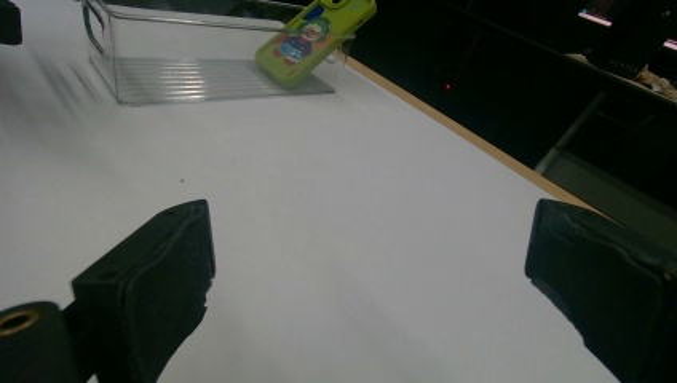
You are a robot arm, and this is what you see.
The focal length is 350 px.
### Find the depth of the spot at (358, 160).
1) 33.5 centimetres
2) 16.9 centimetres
1

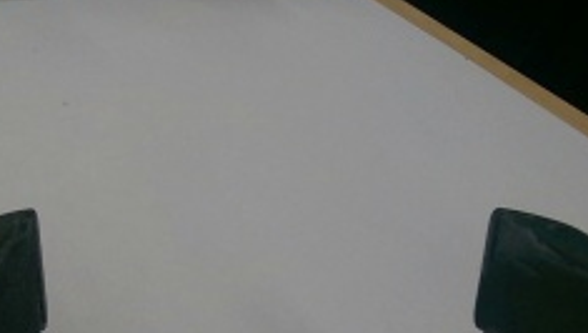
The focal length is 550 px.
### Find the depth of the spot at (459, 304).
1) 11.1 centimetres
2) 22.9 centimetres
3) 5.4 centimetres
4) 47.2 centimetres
2

